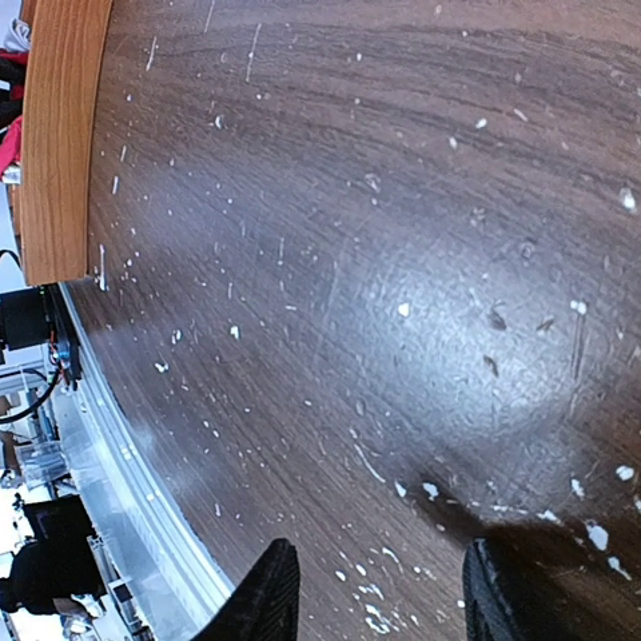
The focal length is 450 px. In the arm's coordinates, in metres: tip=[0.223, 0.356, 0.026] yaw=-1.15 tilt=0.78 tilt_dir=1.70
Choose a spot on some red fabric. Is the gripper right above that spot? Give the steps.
Red fabric: pixel (8, 154)
Where the gripper would land: (425, 529)
Error right in the picture ≈ -0.299 m
Error up in the picture ≈ 0.143 m
Picture right, in the arm's axes = (cos(yaw), sin(yaw)) = (cos(-1.15), sin(-1.15)) = (0.408, -0.913)
Picture up, in the arm's axes = (-sin(yaw), cos(yaw)) = (0.913, 0.408)
Move = error right × picture right + error up × picture up = -0.299 × (0.408, -0.913) + 0.143 × (0.913, 0.408) = (0.009, 0.331) m
Goal = tip + move = (0.223, 0.356) + (0.009, 0.331) = (0.232, 0.687) m
Length of the move = √(0.009² + 0.331²) = 0.331 m
Lined up (within 0.02 m)? 0.331 ≥ 0.02, so no
